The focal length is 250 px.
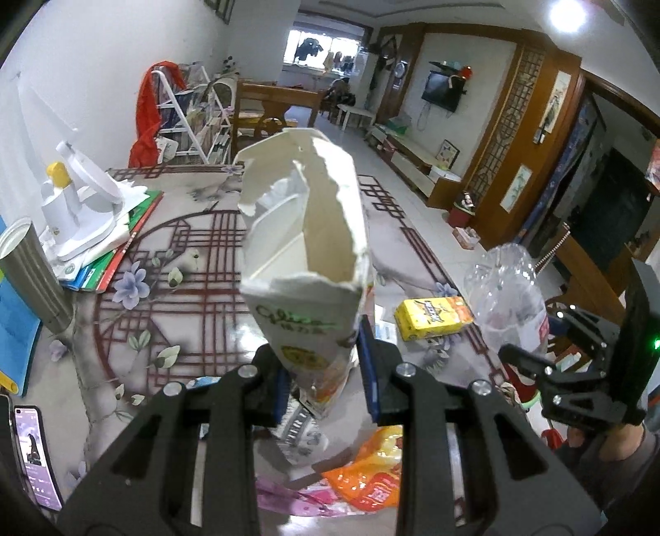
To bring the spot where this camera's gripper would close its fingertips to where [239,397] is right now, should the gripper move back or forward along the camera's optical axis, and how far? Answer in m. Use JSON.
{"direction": "back", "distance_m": 0.066}

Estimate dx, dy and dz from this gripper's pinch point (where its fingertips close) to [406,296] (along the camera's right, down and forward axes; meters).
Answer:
(0.141, 0.034, 0.308)

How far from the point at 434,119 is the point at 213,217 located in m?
3.400

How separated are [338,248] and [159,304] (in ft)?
1.179

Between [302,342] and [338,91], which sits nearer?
[302,342]

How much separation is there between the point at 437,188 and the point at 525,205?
994 millimetres

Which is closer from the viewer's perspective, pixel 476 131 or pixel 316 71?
pixel 476 131

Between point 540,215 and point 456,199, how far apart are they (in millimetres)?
954

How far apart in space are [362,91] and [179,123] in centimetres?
455.3

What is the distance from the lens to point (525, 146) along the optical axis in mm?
1653

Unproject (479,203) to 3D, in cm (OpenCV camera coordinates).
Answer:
(158.9, -57.7, 227.5)

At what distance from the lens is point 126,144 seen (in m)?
0.654

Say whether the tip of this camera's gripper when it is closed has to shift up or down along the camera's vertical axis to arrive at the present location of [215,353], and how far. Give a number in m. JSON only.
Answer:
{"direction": "down", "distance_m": 0.086}

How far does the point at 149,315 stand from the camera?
289mm

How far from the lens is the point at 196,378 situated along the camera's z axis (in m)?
0.252

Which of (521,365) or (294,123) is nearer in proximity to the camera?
(521,365)

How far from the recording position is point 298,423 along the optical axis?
209 mm

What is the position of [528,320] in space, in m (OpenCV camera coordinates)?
(0.150, 0.046, 0.142)

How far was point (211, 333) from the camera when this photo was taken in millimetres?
302

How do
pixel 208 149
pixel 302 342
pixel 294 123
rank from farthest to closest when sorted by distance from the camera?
pixel 294 123 → pixel 208 149 → pixel 302 342

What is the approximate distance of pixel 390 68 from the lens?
350.4 cm

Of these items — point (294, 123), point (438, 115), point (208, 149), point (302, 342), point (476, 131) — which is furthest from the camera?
point (438, 115)

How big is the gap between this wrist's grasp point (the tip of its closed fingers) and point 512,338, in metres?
0.148

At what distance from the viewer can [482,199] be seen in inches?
88.09

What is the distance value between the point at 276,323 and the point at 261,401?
0.029 meters

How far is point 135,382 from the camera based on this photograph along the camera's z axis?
217 mm

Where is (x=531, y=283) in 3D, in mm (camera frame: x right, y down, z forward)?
(154, 19, 147)
